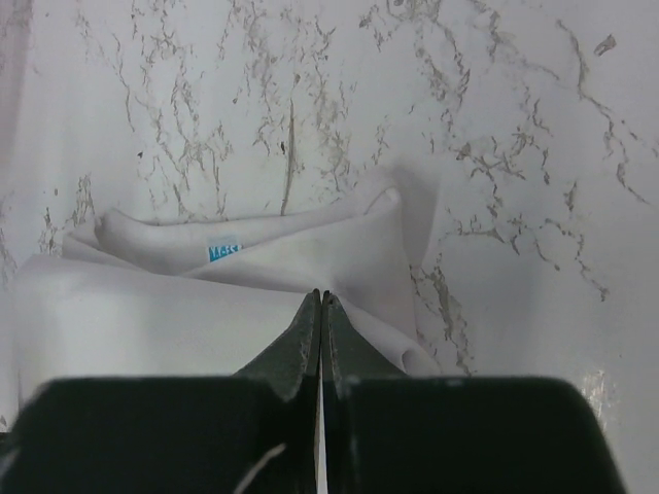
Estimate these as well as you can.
distance from camera to the point at (x=415, y=94)	16.3 centimetres
depth at the point at (x=29, y=127)	28.9 centimetres
camera range to the point at (x=367, y=319)	14.2 centimetres
the point at (x=647, y=209) z-depth	12.8 centimetres
the point at (x=352, y=57)-the point at (x=607, y=418) closer to camera	the point at (x=607, y=418)
